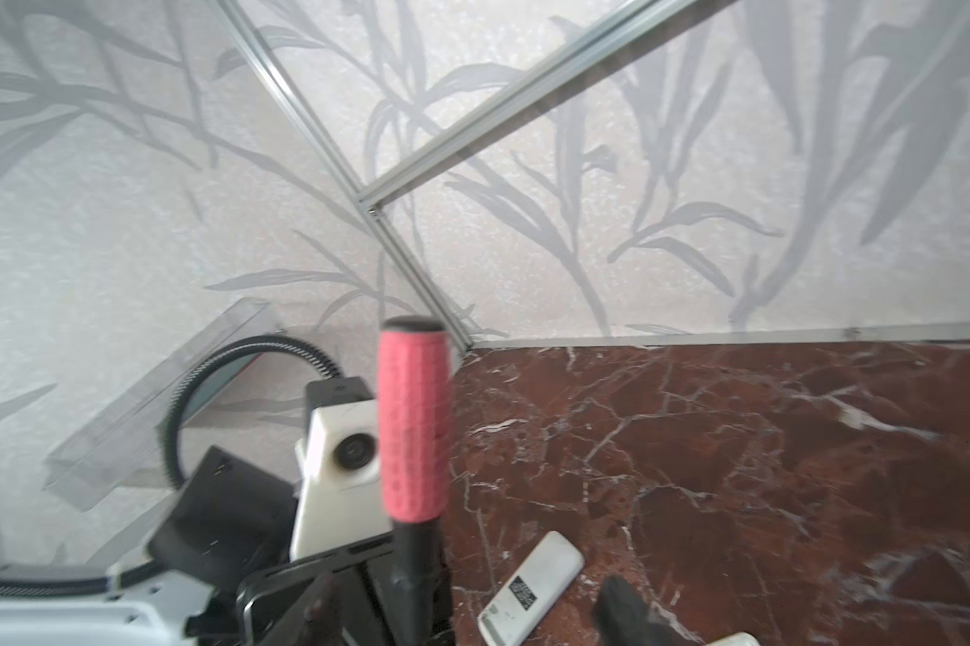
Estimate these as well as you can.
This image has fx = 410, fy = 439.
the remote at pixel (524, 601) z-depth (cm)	44.5
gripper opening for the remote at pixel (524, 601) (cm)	5.1
